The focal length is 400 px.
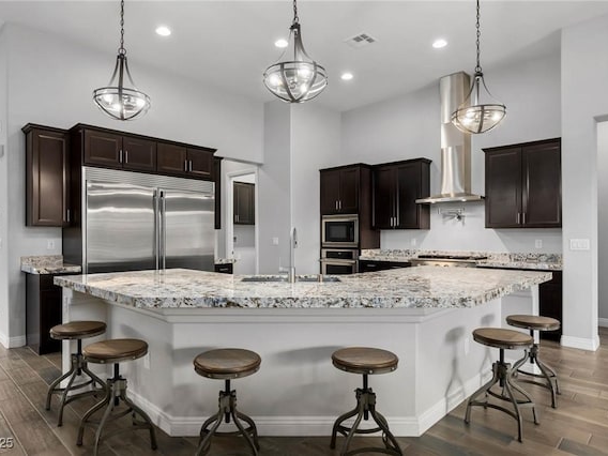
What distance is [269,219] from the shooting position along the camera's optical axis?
697 cm

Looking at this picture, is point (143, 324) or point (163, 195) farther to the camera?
point (163, 195)

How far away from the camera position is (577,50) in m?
4.46

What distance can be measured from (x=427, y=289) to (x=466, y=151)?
406 centimetres

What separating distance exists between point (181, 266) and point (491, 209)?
410cm

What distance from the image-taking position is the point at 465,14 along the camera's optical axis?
13.7 ft

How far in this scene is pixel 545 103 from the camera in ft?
17.4

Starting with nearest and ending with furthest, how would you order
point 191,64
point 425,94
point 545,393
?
point 545,393 < point 191,64 < point 425,94

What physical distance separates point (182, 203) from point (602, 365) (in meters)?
4.78

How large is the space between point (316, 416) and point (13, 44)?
4853mm

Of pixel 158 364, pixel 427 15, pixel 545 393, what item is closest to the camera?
pixel 158 364

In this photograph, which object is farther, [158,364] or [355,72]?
[355,72]

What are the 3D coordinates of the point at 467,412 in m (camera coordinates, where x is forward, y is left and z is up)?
(2.59, -1.04, -1.18)

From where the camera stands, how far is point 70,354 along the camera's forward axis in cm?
305

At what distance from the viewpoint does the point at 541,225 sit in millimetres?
4935

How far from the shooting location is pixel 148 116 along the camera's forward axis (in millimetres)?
5369

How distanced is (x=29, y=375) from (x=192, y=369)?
79.6 inches

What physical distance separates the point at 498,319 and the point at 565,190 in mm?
2017

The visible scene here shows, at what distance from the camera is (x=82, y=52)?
4.80m

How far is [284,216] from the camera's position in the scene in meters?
6.71

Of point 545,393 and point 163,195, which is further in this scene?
point 163,195

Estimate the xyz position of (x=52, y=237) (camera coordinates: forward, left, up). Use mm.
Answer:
(4520, 2866, -104)

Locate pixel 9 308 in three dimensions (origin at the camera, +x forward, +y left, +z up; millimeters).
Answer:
(4244, 3169, -868)
